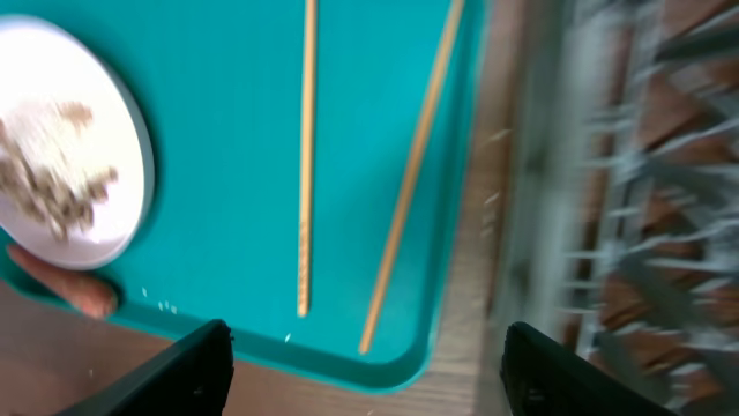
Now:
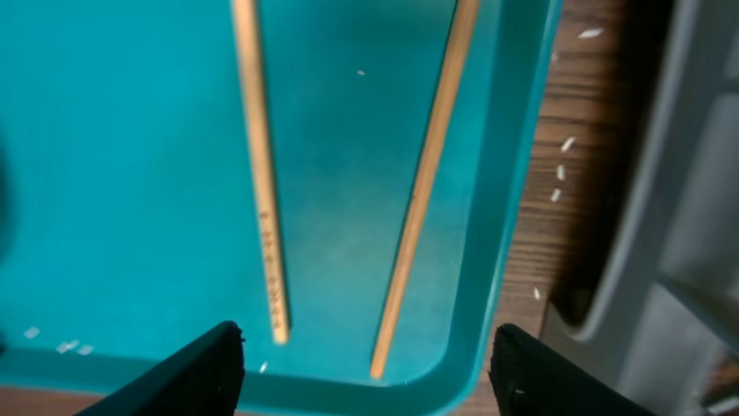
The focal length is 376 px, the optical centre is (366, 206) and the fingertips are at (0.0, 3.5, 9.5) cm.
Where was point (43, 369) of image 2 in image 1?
[145, 317]
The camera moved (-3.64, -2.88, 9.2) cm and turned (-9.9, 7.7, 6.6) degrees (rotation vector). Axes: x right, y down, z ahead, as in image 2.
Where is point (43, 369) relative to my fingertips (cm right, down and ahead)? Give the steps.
Same point in image 1: (145, 317)
Lens distortion: small
With the camera's turn undone = (145, 317) rotated by (9.9, -7.7, -6.6) degrees = (94, 284)
Disparity in y = 284 − 369 = -85 px
Pixels from centre = 284 − 206 = 78 px
Depth = (focal length × move down − pixels from centre × move ahead) / disparity = (376 × (-2.88) − 78 × 9.2) / (-85) = (-1082.88 − 717.6) / (-85) = -1800.48 / (-85) = 21.2 cm
Right of the camera ≈ -18.4 cm
Down from the camera ≈ 9.3 cm
Offset = (right, down, depth) − fingertips = (-18.4, 9.3, 21.2) − (0.0, 3.5, 9.5) = (-18.4, 5.8, 11.7) cm
Would the fingertips close on that exact spot? no
